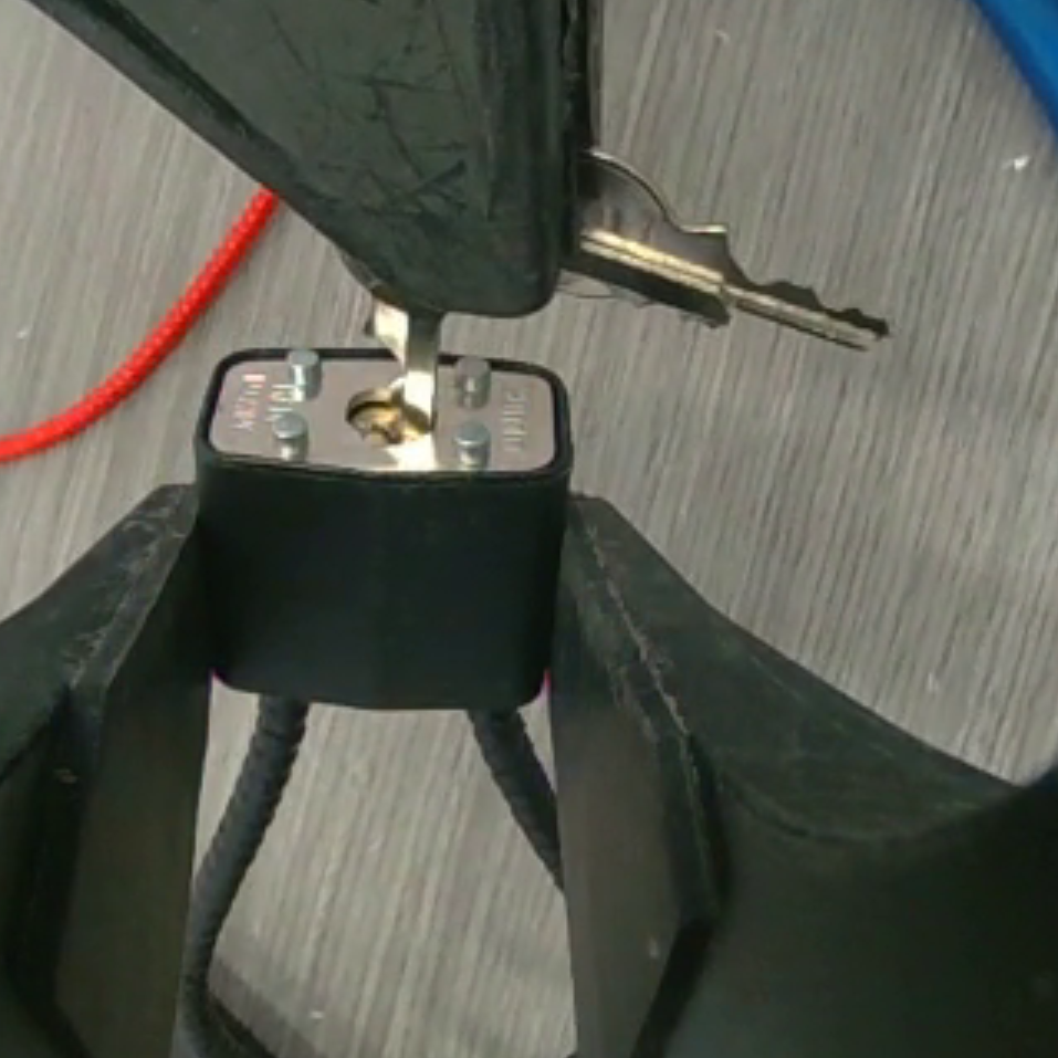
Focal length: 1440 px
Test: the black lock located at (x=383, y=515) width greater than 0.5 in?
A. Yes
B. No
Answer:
A
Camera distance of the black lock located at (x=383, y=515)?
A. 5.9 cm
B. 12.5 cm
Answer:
B
